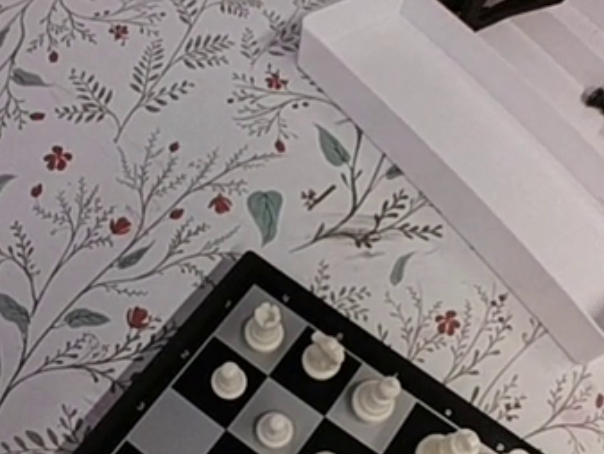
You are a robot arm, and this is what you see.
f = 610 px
- The spot at (x=583, y=320) — depth? (Unit: centimetres)
= 28.6
- The spot at (x=11, y=228) — depth? (Unit: centimetres)
= 30.7
- The spot at (x=314, y=320) — depth? (Unit: centimetres)
= 29.0
